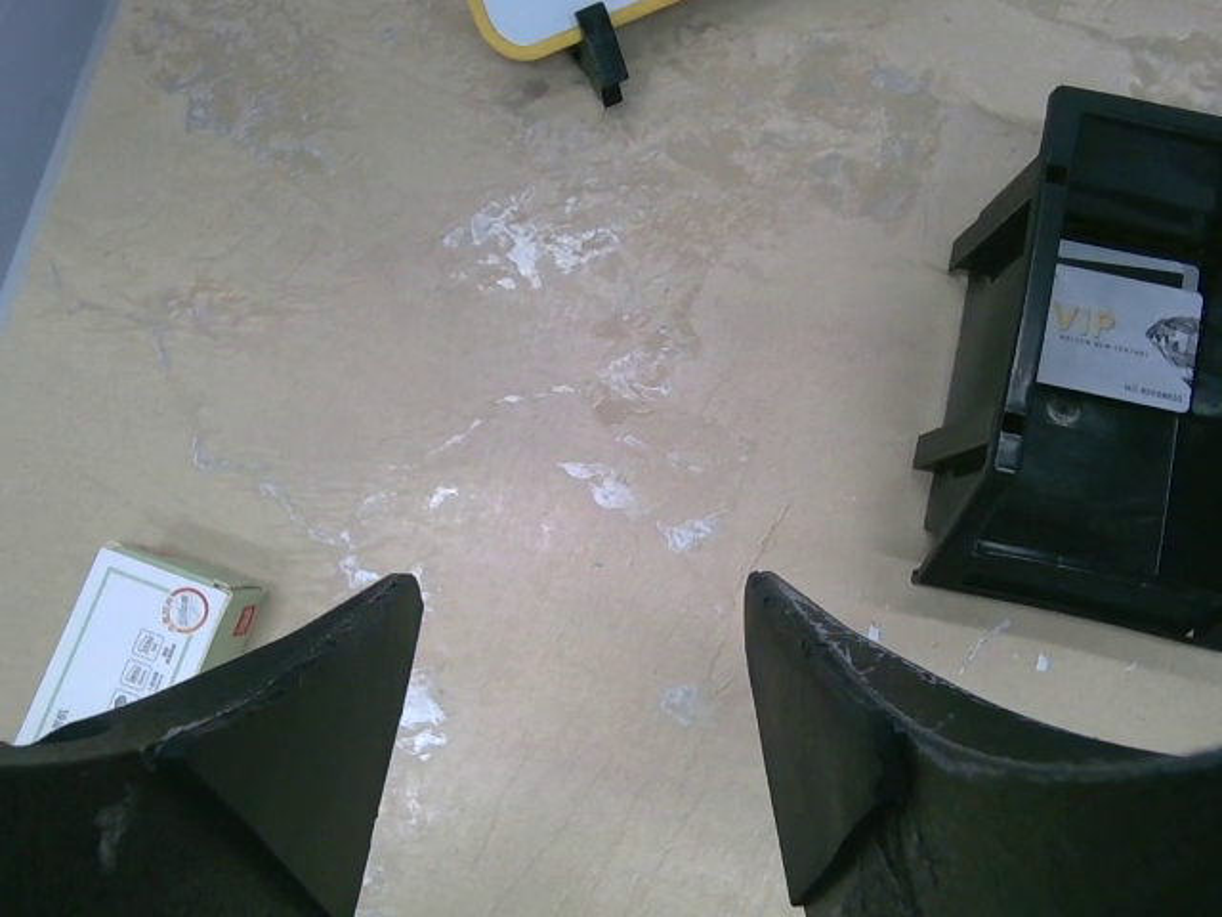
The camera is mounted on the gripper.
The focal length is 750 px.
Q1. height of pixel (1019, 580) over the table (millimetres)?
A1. 37

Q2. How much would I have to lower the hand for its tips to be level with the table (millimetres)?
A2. 168

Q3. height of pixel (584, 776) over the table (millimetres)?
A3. 0

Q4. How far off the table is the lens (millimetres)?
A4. 318

